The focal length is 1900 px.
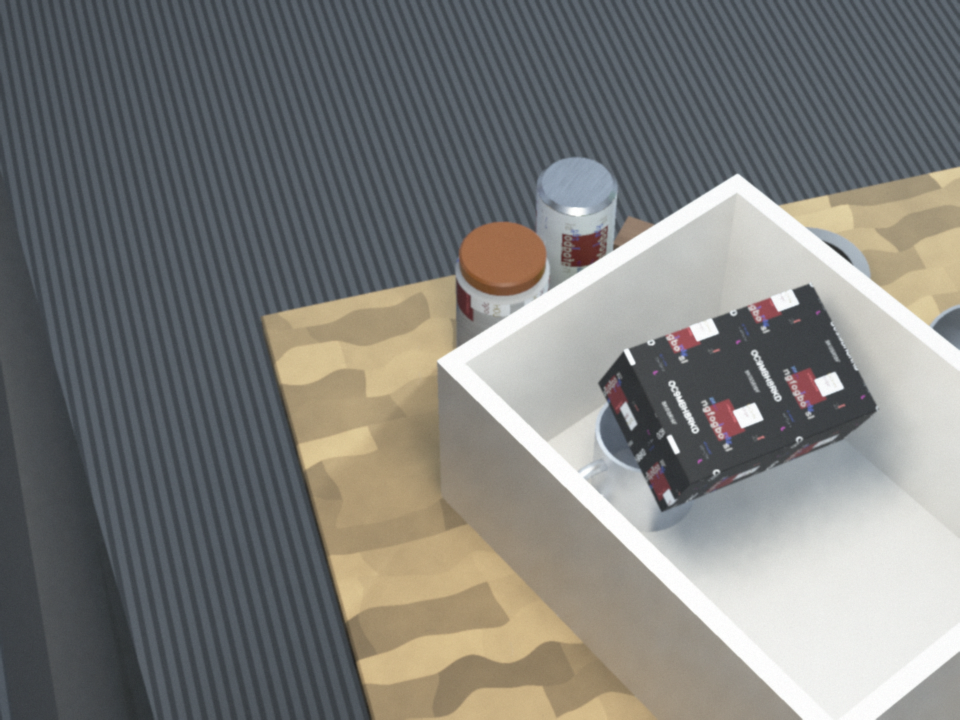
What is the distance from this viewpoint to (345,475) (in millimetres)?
1518

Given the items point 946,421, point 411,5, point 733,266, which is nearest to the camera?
point 946,421

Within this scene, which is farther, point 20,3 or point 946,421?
point 20,3

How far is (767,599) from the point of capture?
1440 mm

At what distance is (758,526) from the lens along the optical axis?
148.2cm

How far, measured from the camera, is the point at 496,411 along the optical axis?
4.408 ft

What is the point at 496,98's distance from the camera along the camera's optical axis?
279.7 centimetres

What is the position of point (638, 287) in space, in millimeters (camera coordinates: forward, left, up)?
(1471, -123, 56)

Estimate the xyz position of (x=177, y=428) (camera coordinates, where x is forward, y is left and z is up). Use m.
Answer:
(2.415, 0.385, -0.087)

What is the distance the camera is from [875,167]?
270.5cm

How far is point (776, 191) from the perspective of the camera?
8.780 feet

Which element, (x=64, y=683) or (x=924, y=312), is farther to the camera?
(x=924, y=312)

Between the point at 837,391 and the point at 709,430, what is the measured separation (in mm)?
107

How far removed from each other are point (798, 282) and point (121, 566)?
1.10 metres

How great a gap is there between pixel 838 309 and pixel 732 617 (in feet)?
0.81

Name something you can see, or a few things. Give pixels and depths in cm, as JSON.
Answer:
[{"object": "can", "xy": [575, 215], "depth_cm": 153.5}]

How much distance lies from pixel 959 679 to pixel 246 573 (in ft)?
3.85

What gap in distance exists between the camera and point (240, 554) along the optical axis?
7.529 feet
